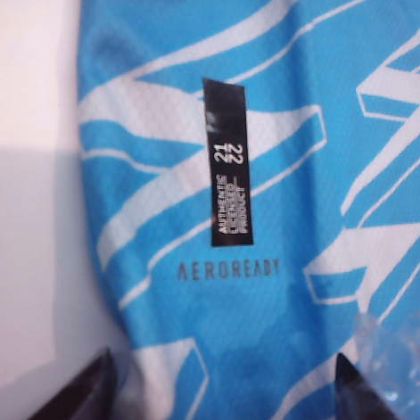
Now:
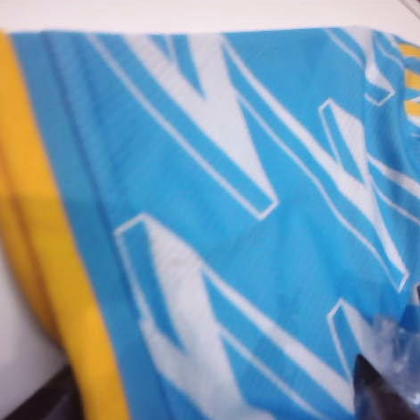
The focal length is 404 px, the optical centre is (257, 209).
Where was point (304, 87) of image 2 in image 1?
out of view
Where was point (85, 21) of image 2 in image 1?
out of view
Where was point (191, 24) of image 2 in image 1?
out of view
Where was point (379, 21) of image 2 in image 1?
out of view
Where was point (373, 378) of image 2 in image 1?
on the gripper
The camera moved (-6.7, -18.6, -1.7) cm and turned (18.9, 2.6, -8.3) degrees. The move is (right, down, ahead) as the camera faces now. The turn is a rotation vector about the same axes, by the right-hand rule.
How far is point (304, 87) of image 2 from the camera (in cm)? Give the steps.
Match in image 1: out of view, so can't triangulate
Depth by eye ≈ 19.1 cm
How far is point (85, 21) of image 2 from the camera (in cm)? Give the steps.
Match in image 1: out of view, so can't triangulate
Depth by eye ≈ 13.0 cm
